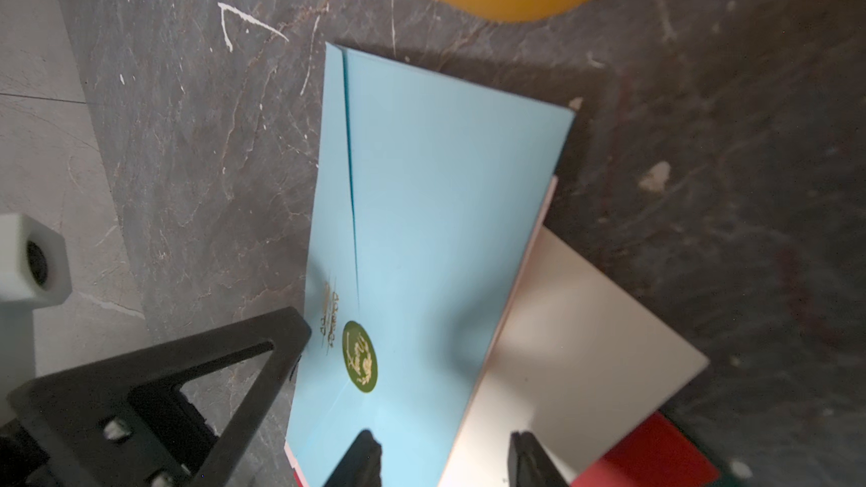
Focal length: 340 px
From where the picture was taken, the dark green seal is about 161 mm away.
Horizontally, the dark green seal is offset from the gripper to the left.
